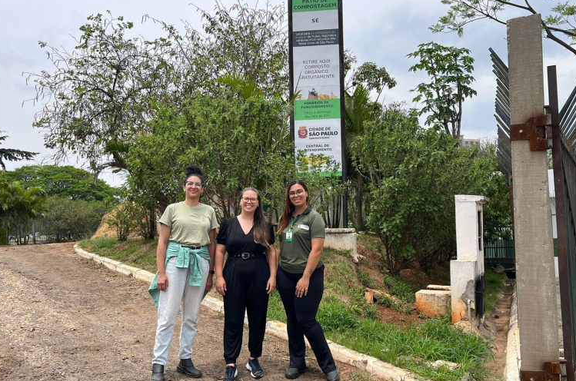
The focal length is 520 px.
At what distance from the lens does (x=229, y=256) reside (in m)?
4.61

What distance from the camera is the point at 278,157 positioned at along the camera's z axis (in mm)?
9606

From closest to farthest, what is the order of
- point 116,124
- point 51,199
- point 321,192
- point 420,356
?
point 420,356
point 321,192
point 116,124
point 51,199

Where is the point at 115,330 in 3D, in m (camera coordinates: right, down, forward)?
(-2.02, 1.65, 6.20)

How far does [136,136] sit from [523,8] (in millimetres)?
11732

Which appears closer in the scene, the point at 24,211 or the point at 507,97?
the point at 507,97

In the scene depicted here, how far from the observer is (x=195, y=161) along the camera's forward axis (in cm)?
915

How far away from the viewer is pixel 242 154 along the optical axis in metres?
9.36

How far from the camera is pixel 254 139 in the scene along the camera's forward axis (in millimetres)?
9219

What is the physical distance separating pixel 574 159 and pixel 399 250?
7.03m

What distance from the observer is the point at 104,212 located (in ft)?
108

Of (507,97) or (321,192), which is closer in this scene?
(507,97)

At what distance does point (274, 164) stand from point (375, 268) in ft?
11.5

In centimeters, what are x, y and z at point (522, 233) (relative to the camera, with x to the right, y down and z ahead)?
(147, 27, 326)

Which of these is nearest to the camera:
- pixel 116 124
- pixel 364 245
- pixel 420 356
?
pixel 420 356

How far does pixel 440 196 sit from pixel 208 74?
27.7 ft

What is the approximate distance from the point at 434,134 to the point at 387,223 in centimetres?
216

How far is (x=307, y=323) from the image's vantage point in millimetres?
4477

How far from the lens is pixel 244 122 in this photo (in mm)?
9454

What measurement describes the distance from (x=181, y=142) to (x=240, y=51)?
698 cm

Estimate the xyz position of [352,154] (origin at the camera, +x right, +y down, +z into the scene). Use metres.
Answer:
(1.49, -0.84, 12.10)

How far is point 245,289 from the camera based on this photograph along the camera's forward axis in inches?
180

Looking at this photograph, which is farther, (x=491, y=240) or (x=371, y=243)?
(x=491, y=240)
